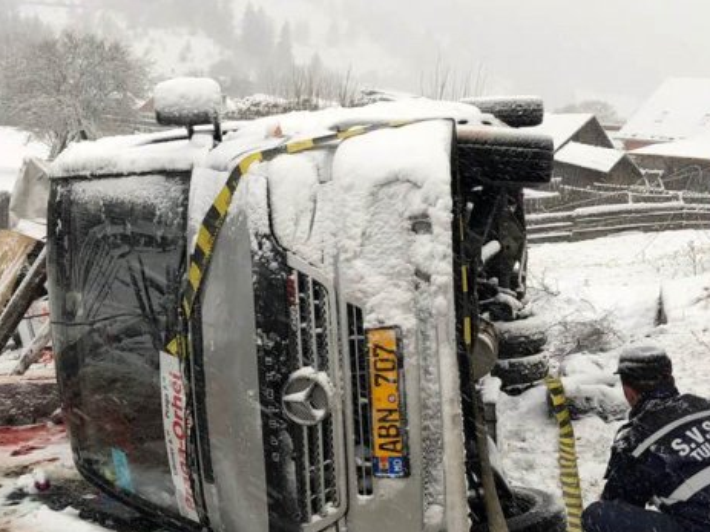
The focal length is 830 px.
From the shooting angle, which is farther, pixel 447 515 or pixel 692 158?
pixel 692 158

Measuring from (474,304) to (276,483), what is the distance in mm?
1125

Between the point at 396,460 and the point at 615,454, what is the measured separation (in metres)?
0.87

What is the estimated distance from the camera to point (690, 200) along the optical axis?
28.3 meters

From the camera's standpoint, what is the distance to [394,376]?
2918 mm

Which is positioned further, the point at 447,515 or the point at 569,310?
the point at 569,310

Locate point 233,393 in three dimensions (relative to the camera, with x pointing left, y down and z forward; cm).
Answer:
(46, 48, 319)

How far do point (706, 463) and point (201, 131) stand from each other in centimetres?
259

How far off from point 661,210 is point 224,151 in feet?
66.6

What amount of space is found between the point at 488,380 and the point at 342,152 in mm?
2254

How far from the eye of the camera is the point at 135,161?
3800 millimetres

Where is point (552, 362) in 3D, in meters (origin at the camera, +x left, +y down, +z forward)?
(-1.71, 0.84, 7.12)

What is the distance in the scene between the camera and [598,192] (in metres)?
26.4

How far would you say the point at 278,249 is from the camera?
302 centimetres

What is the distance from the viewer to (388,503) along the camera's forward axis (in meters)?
2.96

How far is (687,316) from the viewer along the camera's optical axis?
8139mm

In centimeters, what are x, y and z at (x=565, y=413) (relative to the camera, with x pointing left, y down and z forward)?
(-87, 61, 341)

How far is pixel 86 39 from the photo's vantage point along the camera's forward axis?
146ft

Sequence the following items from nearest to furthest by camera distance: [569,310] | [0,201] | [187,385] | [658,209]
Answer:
[187,385] → [569,310] → [0,201] → [658,209]

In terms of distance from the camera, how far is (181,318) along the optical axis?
346 centimetres

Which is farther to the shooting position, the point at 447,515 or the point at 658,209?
the point at 658,209

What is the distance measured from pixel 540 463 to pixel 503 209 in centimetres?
180

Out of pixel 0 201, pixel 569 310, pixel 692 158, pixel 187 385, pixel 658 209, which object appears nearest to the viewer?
pixel 187 385
